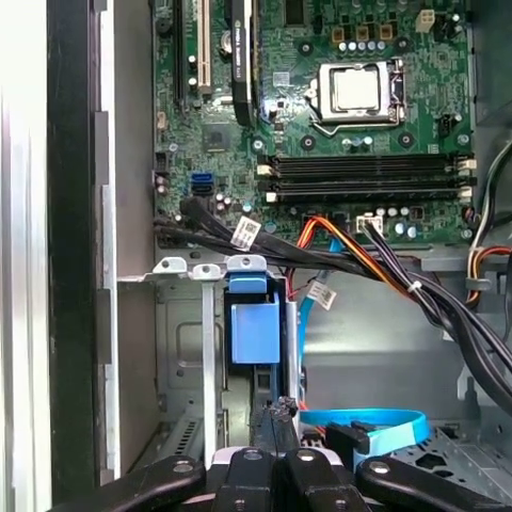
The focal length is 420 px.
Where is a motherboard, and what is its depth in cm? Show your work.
Position in the image: (301, 109)
Edges: (156, 123), (472, 123)
Apparent span = 472 - 156 = 316 px
Physical span ≈ 24.4 cm
Distance = focal length · physical span / apparent span = 420 · 24.4 / 316 = 32.4 cm
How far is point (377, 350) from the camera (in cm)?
33.9
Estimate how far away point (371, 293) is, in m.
0.34
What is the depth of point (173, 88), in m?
0.33
